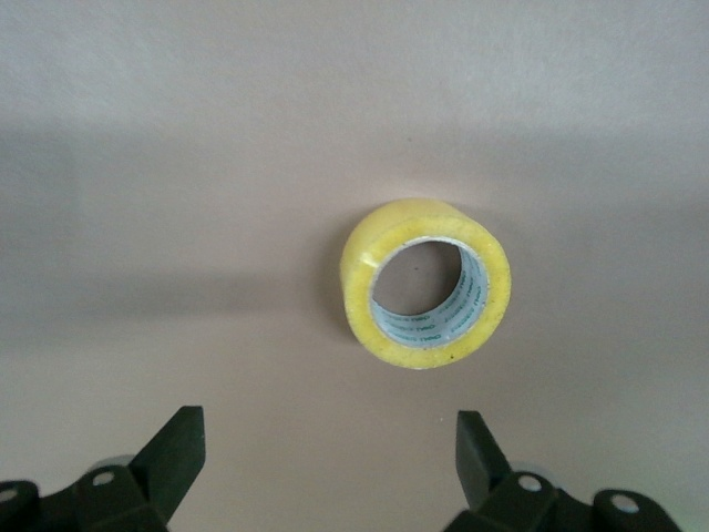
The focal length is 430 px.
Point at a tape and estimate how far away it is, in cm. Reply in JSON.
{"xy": [432, 338], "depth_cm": 30.5}
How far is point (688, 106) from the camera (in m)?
0.302
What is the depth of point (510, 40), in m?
0.274
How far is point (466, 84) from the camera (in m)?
0.281
